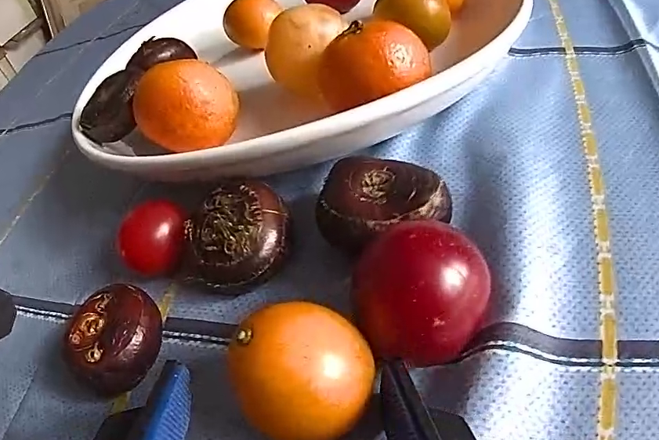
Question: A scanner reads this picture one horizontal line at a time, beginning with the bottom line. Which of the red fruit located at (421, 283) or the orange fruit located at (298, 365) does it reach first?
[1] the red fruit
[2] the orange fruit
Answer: 2

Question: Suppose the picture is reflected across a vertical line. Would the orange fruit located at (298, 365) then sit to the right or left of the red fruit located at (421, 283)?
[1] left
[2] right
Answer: 2

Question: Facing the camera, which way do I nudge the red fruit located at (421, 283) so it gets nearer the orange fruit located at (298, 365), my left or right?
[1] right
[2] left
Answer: 1

